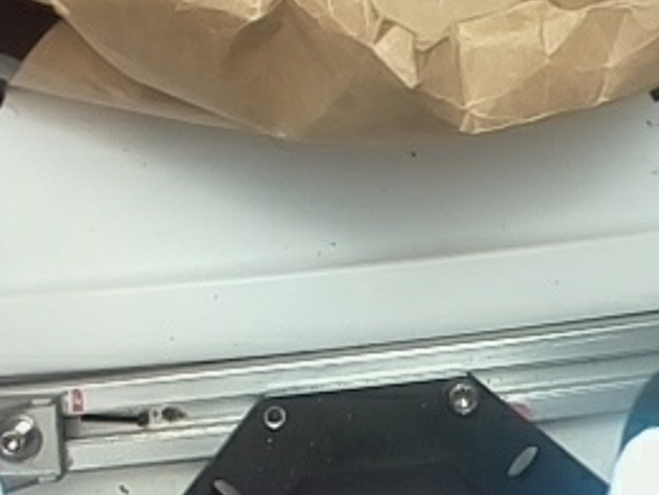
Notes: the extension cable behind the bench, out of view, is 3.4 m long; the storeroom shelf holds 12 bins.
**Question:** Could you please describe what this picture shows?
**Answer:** Crumpled brown paper lies at the top of a smooth white surface, with a silver metal rail and a black plate with bolt holes along the bottom.

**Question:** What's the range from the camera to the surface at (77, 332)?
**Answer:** 276 millimetres

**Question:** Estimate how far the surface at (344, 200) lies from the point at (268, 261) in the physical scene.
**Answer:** 32 millimetres

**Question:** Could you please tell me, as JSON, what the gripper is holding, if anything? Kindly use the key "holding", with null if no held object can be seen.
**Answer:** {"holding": null}

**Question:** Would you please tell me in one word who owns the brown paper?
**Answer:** Unknown

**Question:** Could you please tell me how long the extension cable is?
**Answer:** The extension cable is 3.4 m long.

